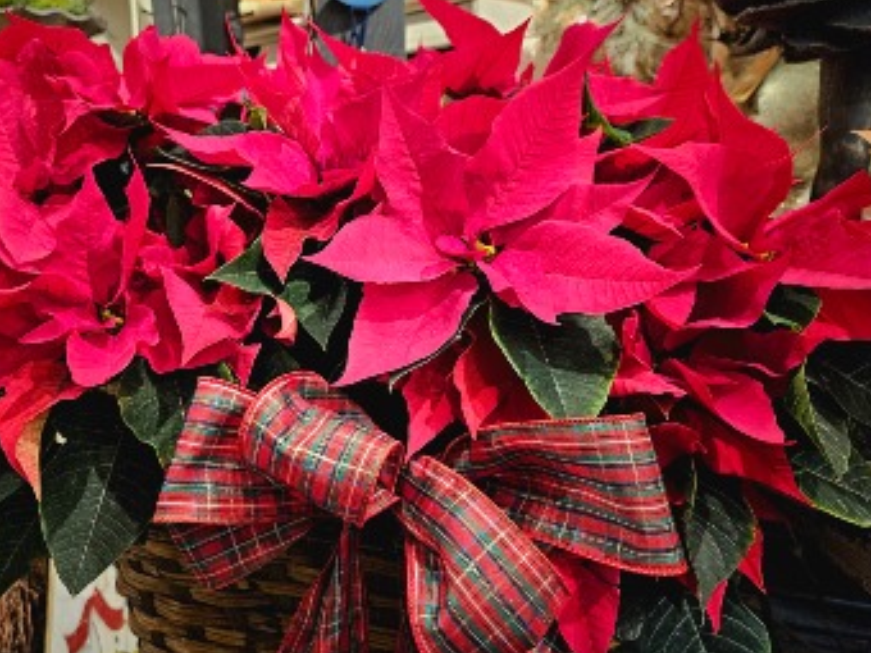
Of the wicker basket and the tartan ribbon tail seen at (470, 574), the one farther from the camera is the wicker basket.
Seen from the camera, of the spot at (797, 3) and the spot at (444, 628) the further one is the spot at (797, 3).
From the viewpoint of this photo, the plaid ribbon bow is 65.9 cm away.
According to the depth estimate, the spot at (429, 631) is 65.6 cm from the camera.
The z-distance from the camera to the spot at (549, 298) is 66.3 cm.
